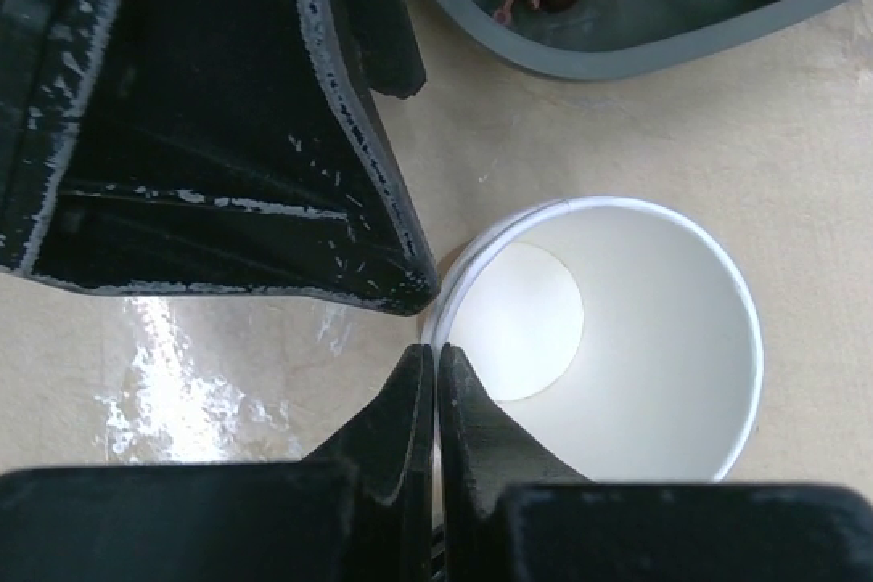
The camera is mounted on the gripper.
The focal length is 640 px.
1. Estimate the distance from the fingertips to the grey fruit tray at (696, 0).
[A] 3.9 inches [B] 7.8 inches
B
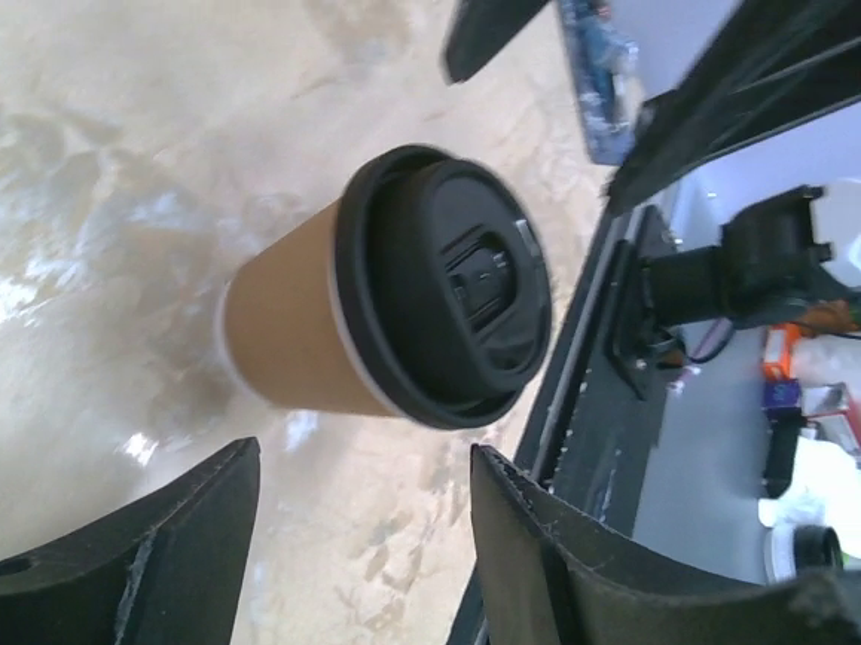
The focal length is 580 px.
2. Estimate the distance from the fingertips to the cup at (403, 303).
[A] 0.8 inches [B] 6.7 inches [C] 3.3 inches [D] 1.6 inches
D
